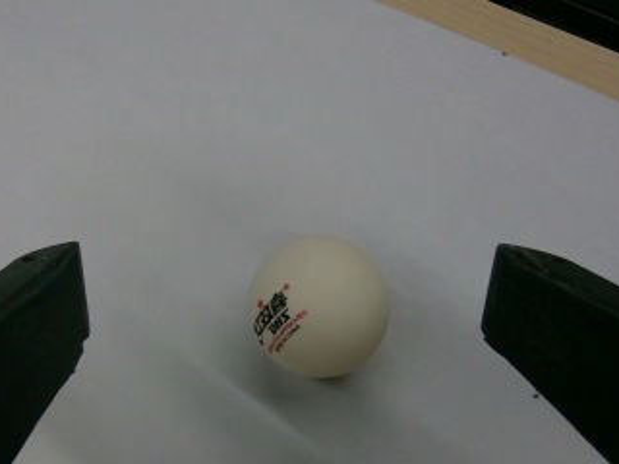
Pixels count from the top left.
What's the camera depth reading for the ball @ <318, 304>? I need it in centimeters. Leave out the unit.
10.4
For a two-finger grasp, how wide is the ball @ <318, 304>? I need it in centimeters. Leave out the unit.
3.4
